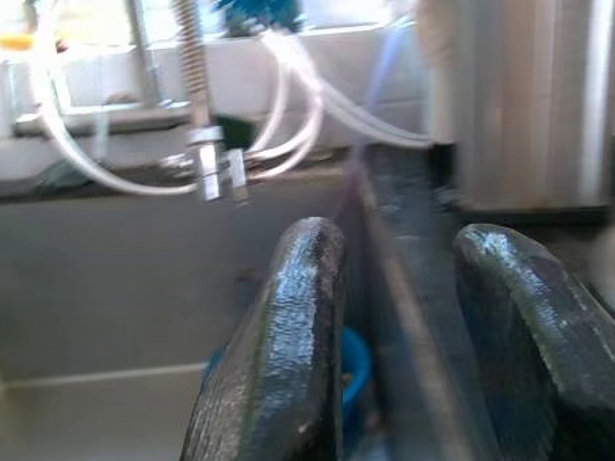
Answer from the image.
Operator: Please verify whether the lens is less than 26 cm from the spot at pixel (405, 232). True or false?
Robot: false
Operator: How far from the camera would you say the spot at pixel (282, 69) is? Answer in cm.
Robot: approx. 54.6 cm
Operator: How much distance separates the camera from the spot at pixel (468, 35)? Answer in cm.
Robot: approx. 35.2 cm
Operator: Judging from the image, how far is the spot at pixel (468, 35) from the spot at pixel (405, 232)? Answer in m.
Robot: approx. 0.140 m
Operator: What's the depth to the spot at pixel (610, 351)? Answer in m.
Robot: approx. 0.061 m
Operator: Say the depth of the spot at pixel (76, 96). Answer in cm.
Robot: approx. 57.7 cm
